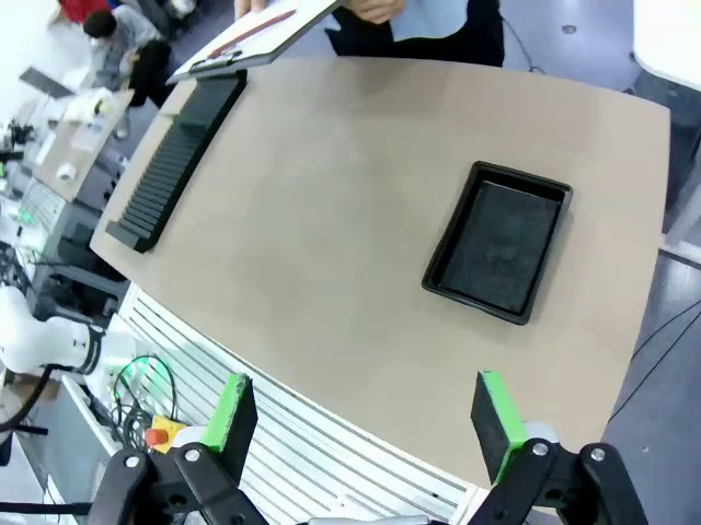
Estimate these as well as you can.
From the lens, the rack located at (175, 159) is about 817 millimeters away.
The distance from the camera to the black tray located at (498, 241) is 475 millimeters.
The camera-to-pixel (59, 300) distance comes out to 1961 millimeters.
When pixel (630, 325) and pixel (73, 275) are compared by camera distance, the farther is pixel (73, 275).
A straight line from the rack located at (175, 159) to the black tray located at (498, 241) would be 714 millimeters long.
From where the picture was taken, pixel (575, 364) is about 400 millimeters away.
